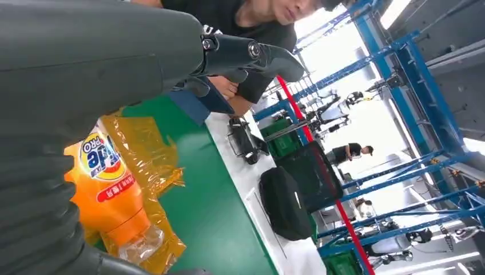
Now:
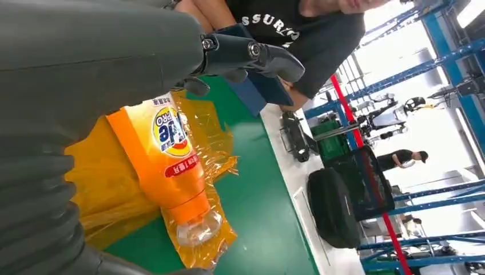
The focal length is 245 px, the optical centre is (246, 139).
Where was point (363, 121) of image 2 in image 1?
[313, 116]
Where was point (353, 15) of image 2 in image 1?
[287, 25]
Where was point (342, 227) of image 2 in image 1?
[294, 221]
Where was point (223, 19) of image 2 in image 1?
hidden
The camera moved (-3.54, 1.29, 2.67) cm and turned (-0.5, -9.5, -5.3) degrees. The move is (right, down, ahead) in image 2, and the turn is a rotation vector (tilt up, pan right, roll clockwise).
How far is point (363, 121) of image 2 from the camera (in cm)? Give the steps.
Match in image 1: (313, 116)
Lens distortion: small
With the camera's turn undone = (313, 116) rotated by (0.5, 9.5, 5.3) degrees = (361, 121)
Parallax in x = 361 − 363 = -2 px, too small to triangulate
Depth by eye ≈ 350.4 cm
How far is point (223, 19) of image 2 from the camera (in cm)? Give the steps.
Match in image 1: hidden, so can't triangulate
Depth by eye ≈ 74.4 cm
